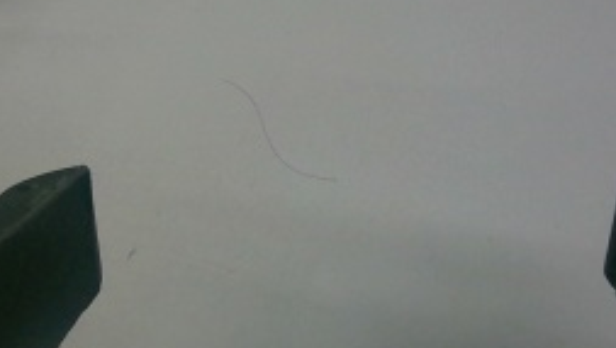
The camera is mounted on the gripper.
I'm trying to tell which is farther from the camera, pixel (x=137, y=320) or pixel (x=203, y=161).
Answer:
pixel (x=203, y=161)
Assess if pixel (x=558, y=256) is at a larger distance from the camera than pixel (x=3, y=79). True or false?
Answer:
false
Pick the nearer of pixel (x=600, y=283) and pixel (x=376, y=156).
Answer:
pixel (x=600, y=283)
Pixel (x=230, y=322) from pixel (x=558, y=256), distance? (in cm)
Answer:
10.9
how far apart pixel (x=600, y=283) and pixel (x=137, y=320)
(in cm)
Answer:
15.1
